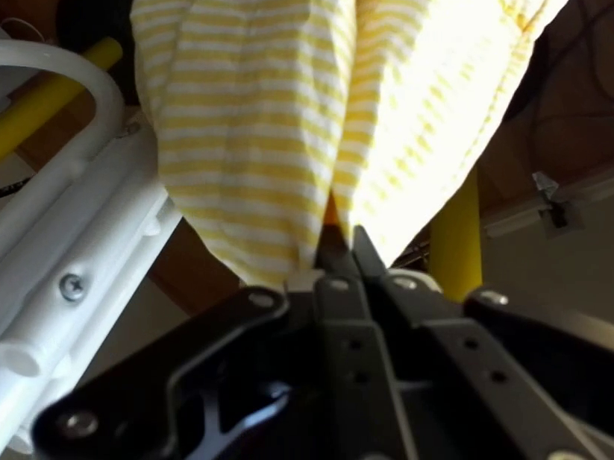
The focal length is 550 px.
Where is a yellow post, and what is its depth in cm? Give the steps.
Position in the image: (454, 226)
Edge pixels: (431, 236), (480, 234)
Size in pixels = √((480 - 431)² + (236 - 234)²) = 49 px
True size ≈ 6.1 cm
Depth = focal length · true size / size in pixels = 550 · 6.1 / 49 = 68.5 cm
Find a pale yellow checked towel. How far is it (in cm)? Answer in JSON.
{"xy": [328, 80], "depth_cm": 16.7}
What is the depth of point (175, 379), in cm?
9.5
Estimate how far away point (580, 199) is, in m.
1.24
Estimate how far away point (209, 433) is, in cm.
10.5
